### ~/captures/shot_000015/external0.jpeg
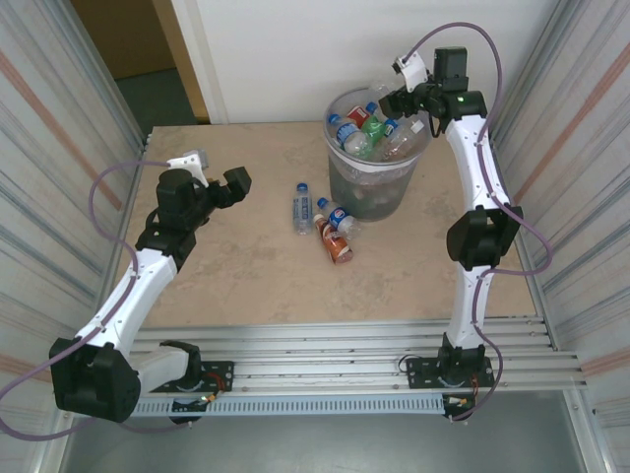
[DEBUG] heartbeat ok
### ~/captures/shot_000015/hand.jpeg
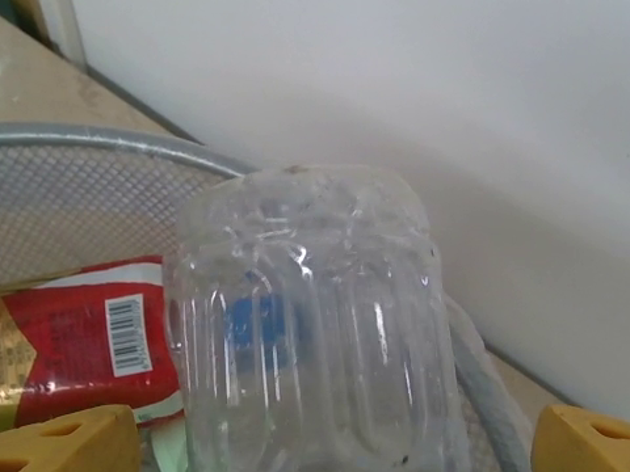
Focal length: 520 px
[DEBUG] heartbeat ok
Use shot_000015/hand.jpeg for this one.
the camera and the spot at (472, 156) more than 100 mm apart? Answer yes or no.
Yes.
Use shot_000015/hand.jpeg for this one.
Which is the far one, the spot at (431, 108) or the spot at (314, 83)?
spot at (314, 83)
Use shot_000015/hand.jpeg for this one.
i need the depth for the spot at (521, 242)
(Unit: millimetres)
383
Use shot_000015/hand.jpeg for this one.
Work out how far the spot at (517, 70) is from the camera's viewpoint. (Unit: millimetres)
306
